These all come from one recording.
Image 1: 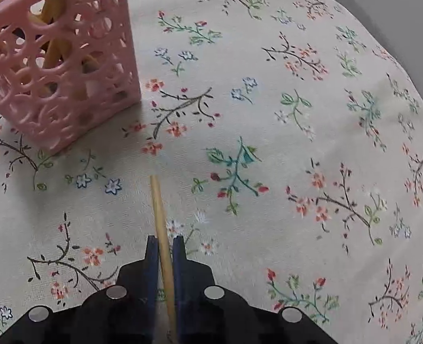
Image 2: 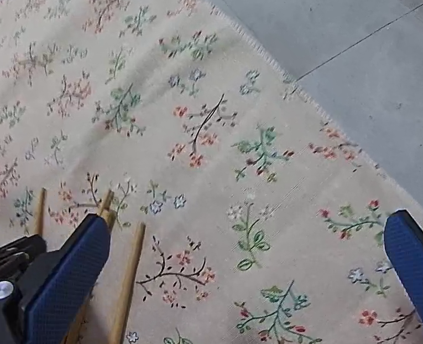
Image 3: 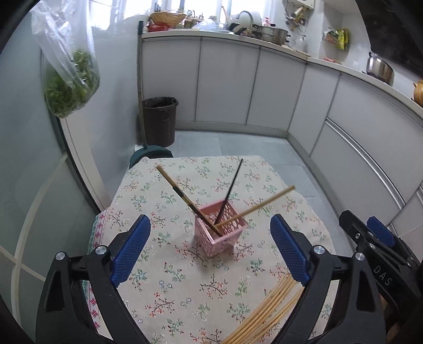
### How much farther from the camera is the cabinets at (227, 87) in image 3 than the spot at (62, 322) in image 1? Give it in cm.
98.3 centimetres.

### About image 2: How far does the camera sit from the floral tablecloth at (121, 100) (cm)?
Roughly 27.9 centimetres.

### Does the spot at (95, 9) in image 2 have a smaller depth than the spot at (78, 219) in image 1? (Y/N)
N.

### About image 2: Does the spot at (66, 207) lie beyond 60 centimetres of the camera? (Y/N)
N.

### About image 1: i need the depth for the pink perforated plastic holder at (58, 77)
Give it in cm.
Roughly 8.5 centimetres.

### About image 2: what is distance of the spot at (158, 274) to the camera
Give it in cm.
Roughly 23.0 centimetres.

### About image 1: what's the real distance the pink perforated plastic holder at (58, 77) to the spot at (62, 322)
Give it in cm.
Roughly 9.5 centimetres.

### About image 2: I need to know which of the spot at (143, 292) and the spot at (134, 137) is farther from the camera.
The spot at (134, 137).

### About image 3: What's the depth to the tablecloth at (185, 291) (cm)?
Roughly 25.4 centimetres.

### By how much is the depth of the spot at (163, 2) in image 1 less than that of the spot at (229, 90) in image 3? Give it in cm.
88.2 centimetres.

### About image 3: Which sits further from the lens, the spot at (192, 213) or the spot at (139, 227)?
The spot at (192, 213).

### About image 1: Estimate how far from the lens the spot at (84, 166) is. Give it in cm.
Roughly 12.8 centimetres.

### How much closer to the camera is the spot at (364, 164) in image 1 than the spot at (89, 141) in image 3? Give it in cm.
31.6 centimetres.

